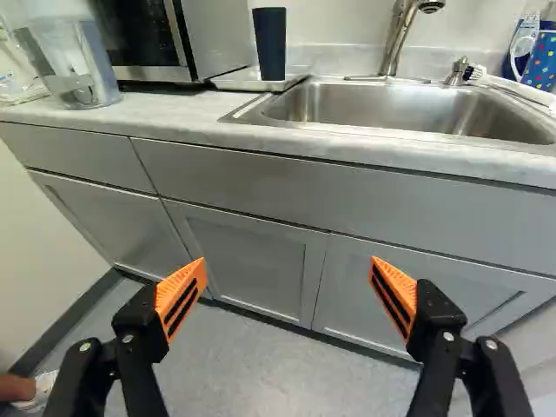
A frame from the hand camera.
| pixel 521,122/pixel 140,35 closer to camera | pixel 521,122 |
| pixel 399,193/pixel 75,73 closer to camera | pixel 399,193 |
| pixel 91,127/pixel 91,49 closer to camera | pixel 91,49 |
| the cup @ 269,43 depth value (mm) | 500 |
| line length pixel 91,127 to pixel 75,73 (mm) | 116 |
